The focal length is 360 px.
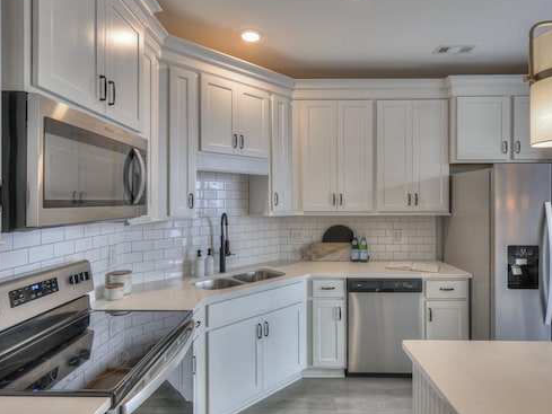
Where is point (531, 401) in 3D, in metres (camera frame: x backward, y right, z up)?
(-1.01, 0.73, -0.56)

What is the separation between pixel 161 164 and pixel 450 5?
2138 millimetres

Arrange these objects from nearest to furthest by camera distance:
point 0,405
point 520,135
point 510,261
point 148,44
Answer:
point 0,405 < point 148,44 < point 510,261 < point 520,135

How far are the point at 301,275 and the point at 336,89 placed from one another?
173cm

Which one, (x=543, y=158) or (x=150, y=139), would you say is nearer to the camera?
(x=150, y=139)

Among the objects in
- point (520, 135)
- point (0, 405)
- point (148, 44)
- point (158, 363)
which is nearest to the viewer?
point (0, 405)

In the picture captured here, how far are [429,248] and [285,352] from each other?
179cm

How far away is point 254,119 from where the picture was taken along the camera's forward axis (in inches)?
117

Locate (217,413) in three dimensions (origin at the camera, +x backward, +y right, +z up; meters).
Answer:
(-2.31, -0.37, -1.32)

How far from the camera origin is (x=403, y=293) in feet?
9.68

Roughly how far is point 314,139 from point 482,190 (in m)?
1.46

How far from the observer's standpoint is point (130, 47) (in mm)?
1839

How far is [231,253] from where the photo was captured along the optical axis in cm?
318

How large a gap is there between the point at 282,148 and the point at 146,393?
2362 mm

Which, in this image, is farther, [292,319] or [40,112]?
[292,319]

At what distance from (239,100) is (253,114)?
6.4 inches

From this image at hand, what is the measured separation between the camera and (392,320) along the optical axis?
296 centimetres

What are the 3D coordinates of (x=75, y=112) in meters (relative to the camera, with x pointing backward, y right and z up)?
(-1.31, -0.72, 0.34)

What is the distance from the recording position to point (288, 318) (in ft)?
9.24

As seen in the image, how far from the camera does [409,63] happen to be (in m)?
3.23

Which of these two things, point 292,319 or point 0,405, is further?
point 292,319

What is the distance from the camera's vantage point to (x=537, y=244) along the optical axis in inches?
99.7

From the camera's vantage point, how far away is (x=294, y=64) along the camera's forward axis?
329cm
